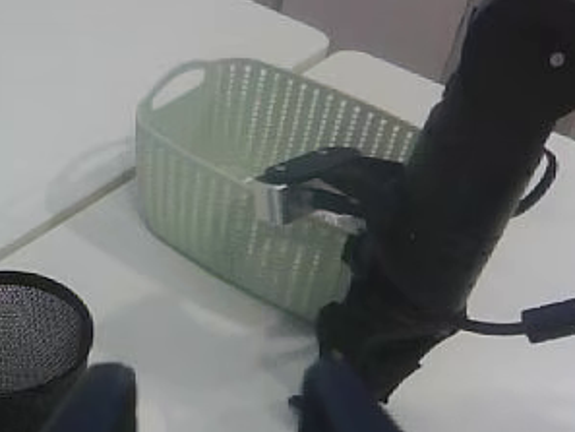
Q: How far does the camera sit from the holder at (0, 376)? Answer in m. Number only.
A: 0.450
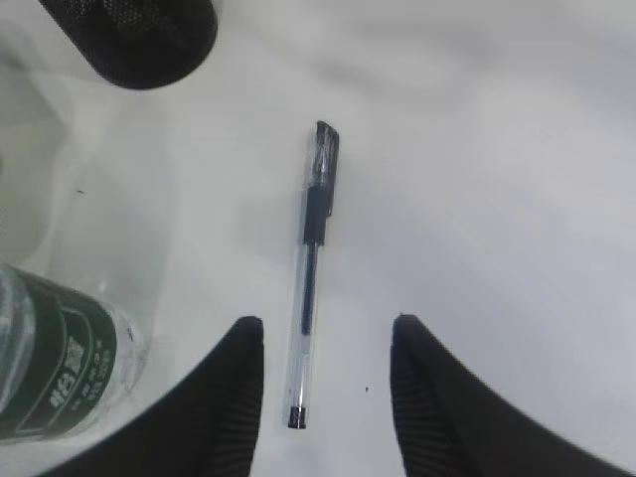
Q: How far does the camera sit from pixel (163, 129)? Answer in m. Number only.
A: 0.272
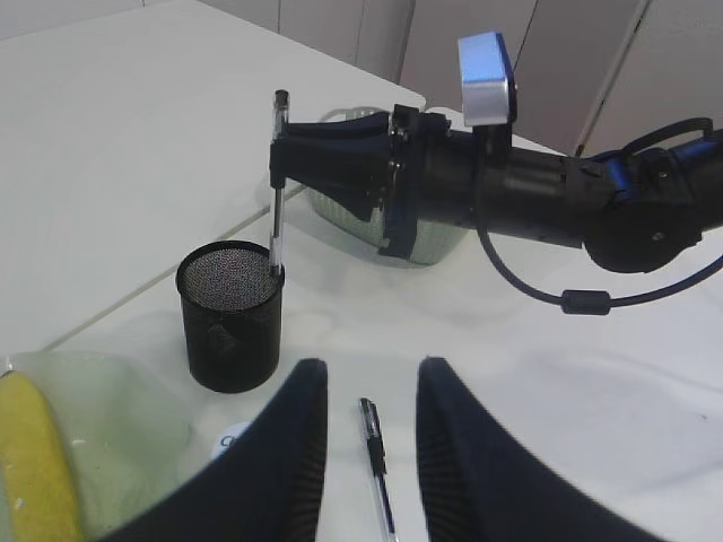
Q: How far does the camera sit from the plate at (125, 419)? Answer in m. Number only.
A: 0.413
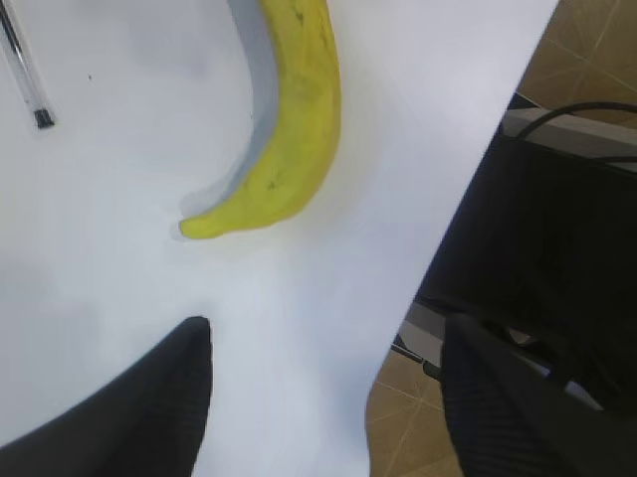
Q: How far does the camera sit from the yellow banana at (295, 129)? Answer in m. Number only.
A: 0.247
